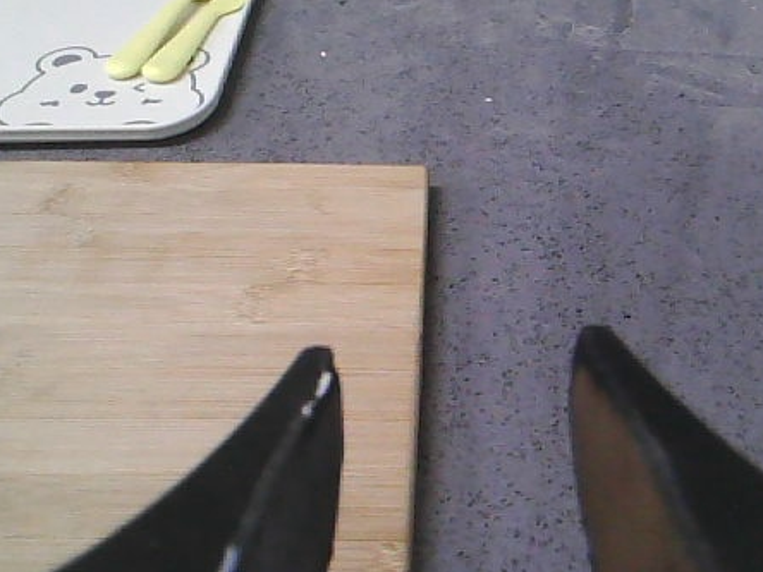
Q: Could you work out how far sideways the hand has to go to line up with the wooden cutting board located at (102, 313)? No need to be exact.
A: left by 14 cm
Q: In the direction the gripper is pointing, how far off is the wooden cutting board? No need to be exact.
A: 20 cm
